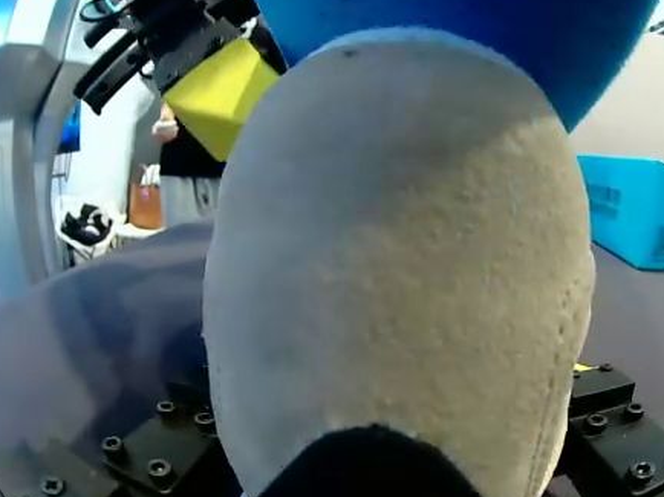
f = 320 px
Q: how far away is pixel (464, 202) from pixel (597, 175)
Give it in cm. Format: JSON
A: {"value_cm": 52}
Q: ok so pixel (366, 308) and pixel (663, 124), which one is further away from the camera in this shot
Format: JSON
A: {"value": "pixel (663, 124)"}
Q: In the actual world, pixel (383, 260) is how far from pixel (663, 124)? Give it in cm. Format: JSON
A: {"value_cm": 219}
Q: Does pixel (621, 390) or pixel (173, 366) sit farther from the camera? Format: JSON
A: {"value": "pixel (173, 366)"}
